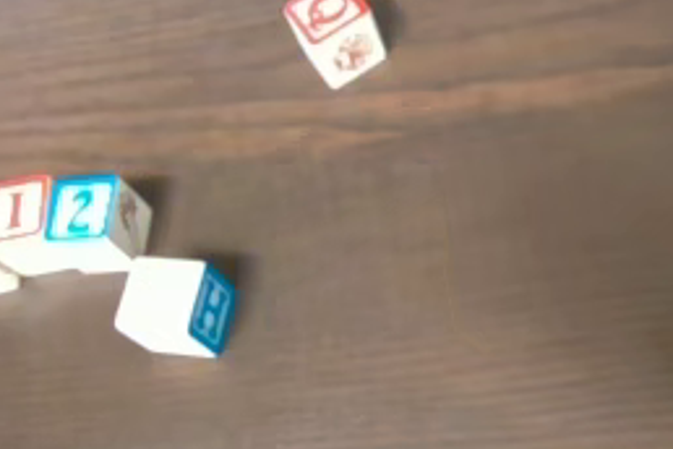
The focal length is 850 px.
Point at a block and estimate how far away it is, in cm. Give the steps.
Pixel: (173, 314)
Edges: (124, 292), (230, 320)
Span in pixels = sqrt((230 - 124)^2 + (320 - 292)^2) = 110 px
Physical span: about 4.1 cm
Distance = focal length * physical span / span in pixels = 850 * 4.1 / 110 = 31.7 cm
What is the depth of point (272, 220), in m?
0.361
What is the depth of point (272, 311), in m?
0.344
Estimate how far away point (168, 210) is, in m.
0.373
